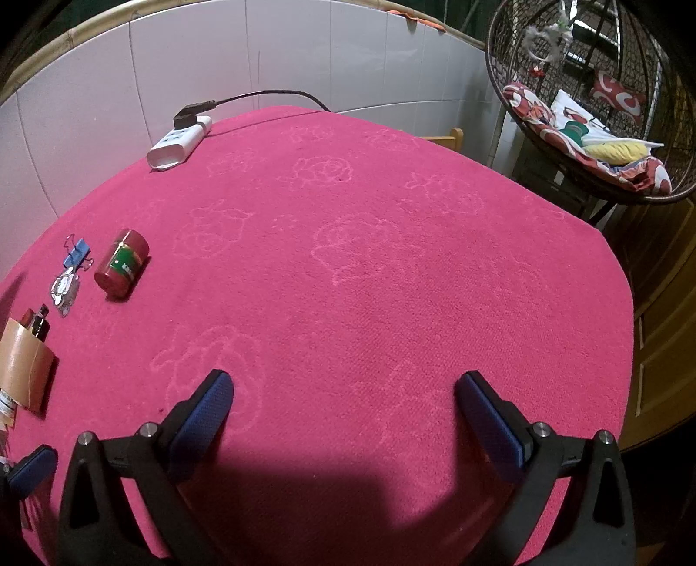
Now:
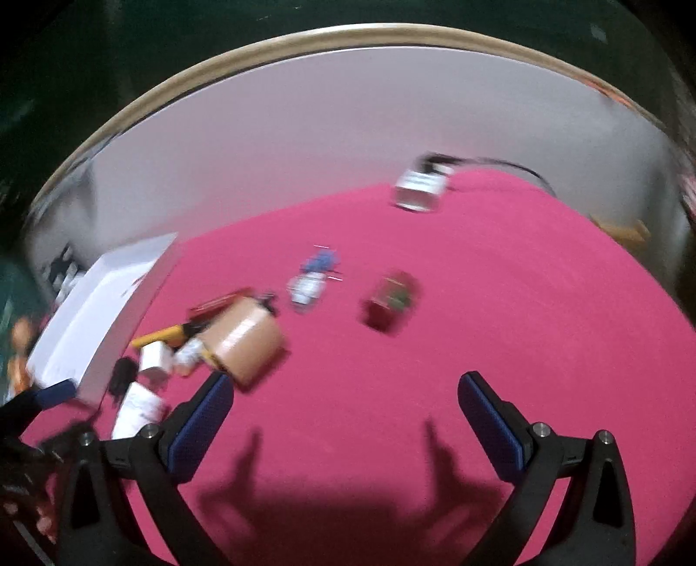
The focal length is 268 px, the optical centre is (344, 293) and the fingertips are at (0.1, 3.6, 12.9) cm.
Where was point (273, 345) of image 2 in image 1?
[48, 358]
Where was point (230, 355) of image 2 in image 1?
[13, 385]
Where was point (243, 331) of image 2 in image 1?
[14, 359]
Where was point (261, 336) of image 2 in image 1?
[30, 356]
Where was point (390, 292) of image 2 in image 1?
[114, 256]
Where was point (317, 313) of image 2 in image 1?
[75, 309]
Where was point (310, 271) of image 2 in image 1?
[66, 269]
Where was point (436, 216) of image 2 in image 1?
[186, 166]
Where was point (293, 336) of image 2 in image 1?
[60, 341]
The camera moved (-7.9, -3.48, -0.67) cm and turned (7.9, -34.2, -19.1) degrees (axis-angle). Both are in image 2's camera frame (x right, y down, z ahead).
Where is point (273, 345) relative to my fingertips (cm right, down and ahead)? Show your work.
In image 1: (48, 358)
Lens distortion: too large to triangulate
Depth by eye ≈ 17.2 cm
Right of the camera ≈ -4.8 cm
Down from the camera ≈ 3.5 cm
Offset = (right, down, depth) - fingertips = (-4.8, 3.5, 17.2) - (0.1, 3.6, 12.9) = (-4.9, -0.1, 4.3) cm
Between the fingers? no
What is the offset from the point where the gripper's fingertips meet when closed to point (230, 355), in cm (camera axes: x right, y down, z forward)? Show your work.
In image 1: (13, 385)
Lens distortion: too large to triangulate
Depth by eye ≈ 15.4 cm
Right of the camera ≈ -7.2 cm
Down from the camera ≈ 3.9 cm
Offset = (right, down, depth) - fingertips = (-7.2, 3.9, 15.4) - (0.1, 3.6, 12.9) = (-7.3, 0.3, 2.5) cm
Between the fingers? no
